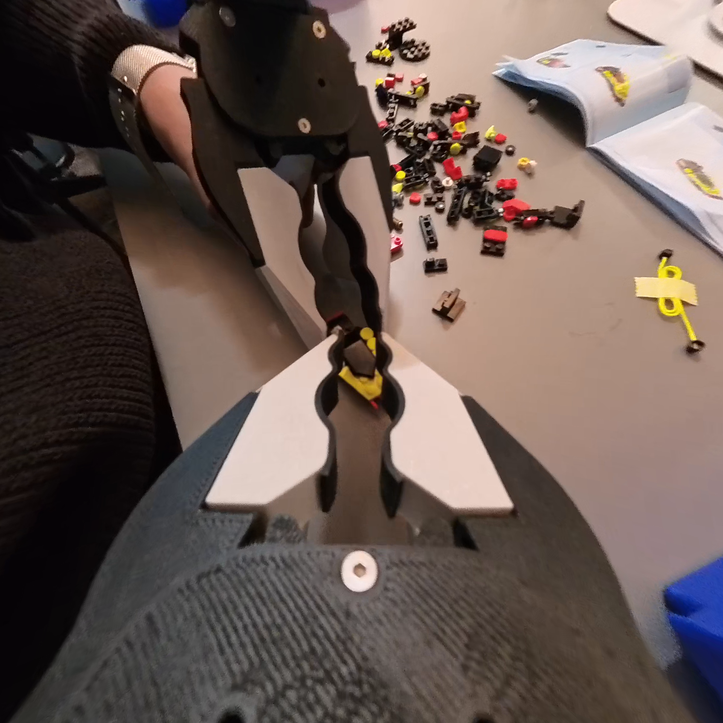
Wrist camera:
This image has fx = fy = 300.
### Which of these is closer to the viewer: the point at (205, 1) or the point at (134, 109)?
The point at (205, 1) is nearer the lens.

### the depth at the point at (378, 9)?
Roughly 35.0 centimetres.

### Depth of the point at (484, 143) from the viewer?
I'd estimate 25.7 centimetres.

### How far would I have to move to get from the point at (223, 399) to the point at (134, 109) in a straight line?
The distance is about 17.1 centimetres.

